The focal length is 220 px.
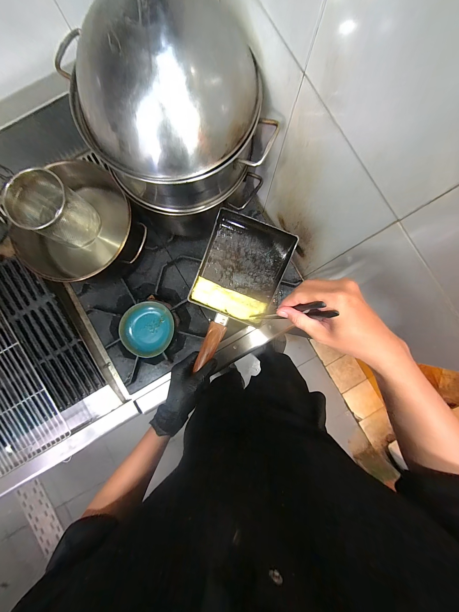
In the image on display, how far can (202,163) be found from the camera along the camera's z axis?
16.87 inches

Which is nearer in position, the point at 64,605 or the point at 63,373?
the point at 63,373

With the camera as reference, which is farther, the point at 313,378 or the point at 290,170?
the point at 313,378

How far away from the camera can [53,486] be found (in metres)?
1.671

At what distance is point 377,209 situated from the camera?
0.314 metres

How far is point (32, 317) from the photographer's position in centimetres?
66.5

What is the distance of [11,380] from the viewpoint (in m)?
0.663

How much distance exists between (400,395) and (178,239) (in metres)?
0.618

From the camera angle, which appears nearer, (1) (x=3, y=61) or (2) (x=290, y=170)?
(2) (x=290, y=170)

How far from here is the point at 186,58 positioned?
0.337 meters

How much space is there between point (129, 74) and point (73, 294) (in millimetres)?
588

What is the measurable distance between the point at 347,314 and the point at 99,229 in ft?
2.201

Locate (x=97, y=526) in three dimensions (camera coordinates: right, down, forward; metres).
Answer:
(-0.808, 1.343, 1.342)

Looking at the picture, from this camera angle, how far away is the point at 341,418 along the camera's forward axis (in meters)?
1.520

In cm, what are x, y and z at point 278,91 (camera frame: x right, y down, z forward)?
(8.4, -36.6, 37.4)

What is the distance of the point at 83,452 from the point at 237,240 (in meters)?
2.190

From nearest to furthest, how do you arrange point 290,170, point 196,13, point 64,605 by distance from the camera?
point 196,13 → point 290,170 → point 64,605

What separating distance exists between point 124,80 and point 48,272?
0.542 metres

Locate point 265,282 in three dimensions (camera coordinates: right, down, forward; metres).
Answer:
(0.071, -0.046, 0.439)

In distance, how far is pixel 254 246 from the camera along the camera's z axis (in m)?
0.428

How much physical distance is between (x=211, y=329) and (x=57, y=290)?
21.89 inches

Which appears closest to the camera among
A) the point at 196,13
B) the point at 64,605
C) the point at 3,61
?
the point at 196,13

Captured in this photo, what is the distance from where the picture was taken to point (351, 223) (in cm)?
38.4
